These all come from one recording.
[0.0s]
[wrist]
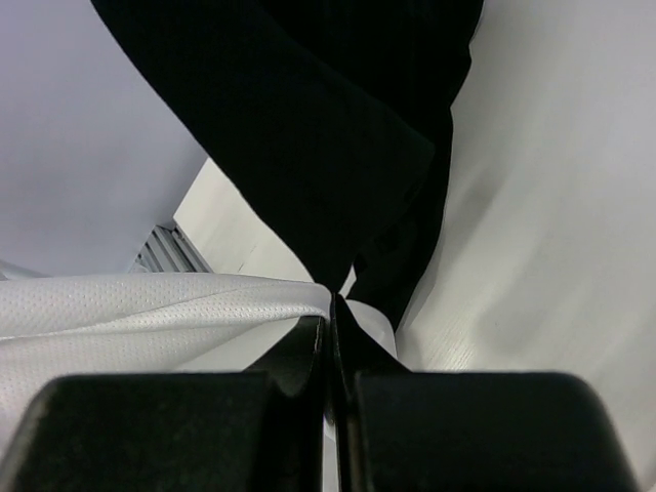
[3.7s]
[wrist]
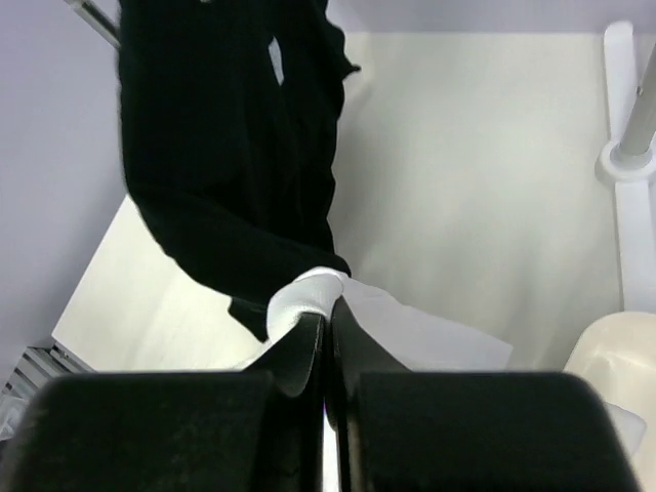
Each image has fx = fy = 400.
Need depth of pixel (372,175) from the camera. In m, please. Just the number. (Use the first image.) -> 0.257
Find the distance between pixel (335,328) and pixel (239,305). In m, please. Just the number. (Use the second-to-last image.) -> 0.060
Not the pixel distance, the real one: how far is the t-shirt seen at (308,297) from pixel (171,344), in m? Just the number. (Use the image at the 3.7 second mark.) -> 0.558
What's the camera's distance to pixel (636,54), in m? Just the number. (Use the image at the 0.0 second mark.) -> 0.346
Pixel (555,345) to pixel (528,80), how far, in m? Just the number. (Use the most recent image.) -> 0.344
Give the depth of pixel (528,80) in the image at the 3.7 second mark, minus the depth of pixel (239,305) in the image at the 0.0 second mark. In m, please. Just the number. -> 0.370
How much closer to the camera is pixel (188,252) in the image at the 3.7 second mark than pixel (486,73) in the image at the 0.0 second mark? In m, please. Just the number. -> 0.201
